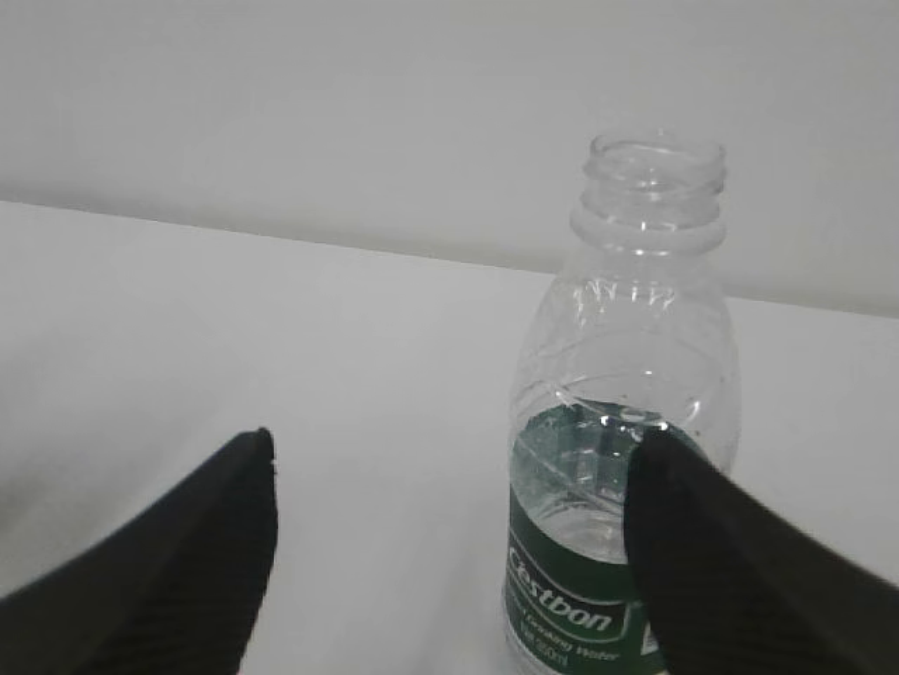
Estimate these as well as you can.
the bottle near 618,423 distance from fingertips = 61 millimetres
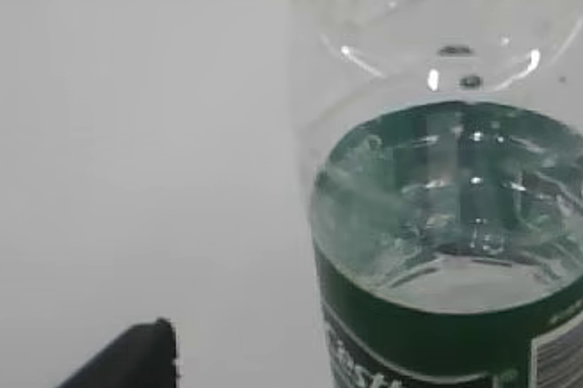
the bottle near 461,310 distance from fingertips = 22 millimetres
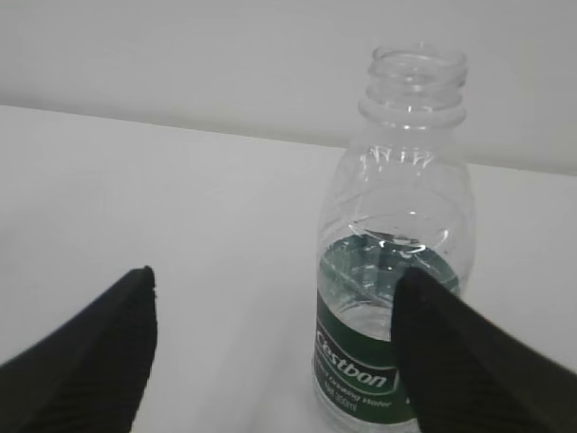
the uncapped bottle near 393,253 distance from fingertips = 61 millimetres
